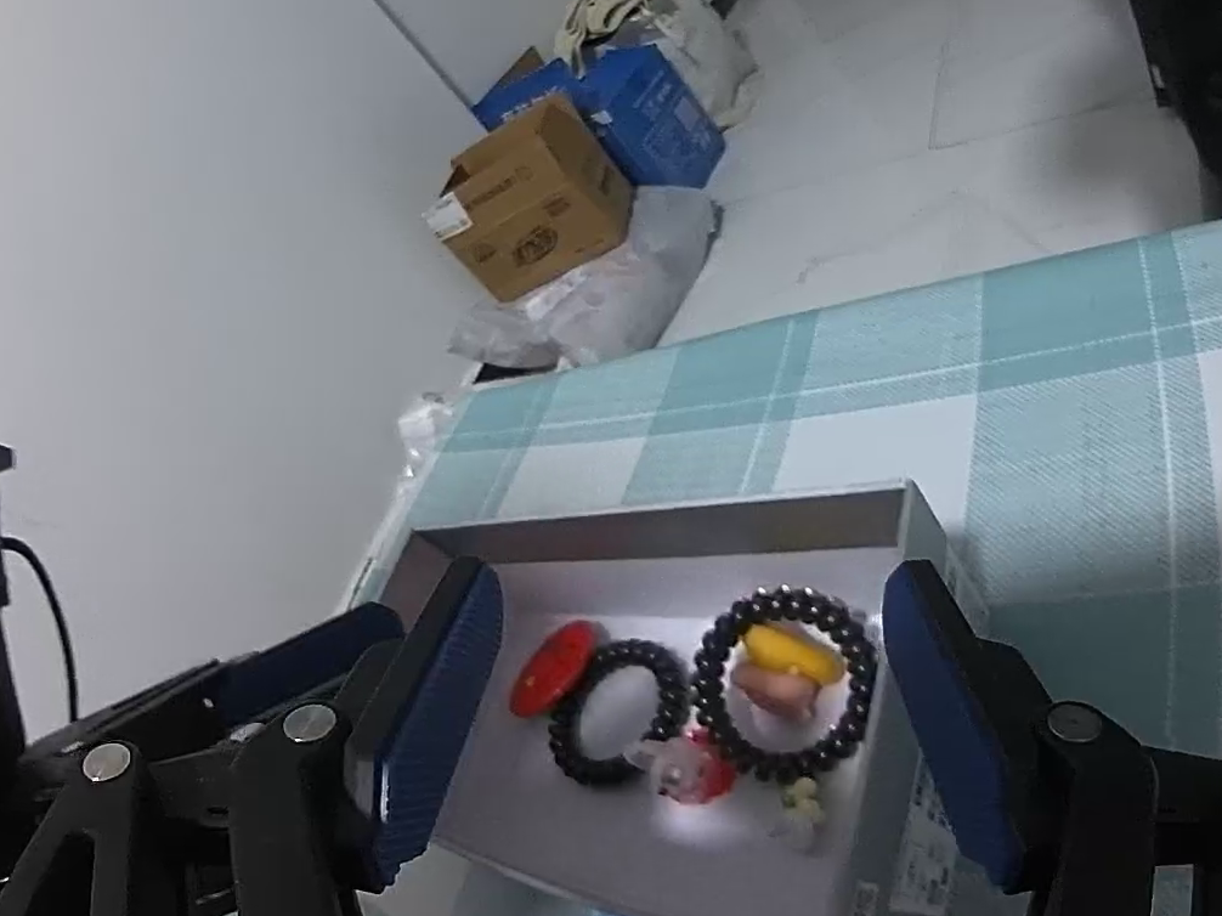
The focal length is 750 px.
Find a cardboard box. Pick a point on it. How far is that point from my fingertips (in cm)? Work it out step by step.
Where the fingertips would meet: at (702, 583), depth ~ 12.9 cm
Cardboard box: at (536, 198), depth ~ 108.3 cm
Forward = object depth - fingertip depth = 108.3 - 12.9 = 95.4 cm
Right of the fingertips ~ -24.1 cm
Down from the fingertips ~ -30.4 cm
Distance = sqrt(forward**2 + right**2 + down**2) = sqrt(95.4**2 + (-24.1)**2 + (-30.4)**2) = 103.0 cm
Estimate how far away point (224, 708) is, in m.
0.154
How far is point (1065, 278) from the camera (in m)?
0.235
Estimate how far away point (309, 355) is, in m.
1.012
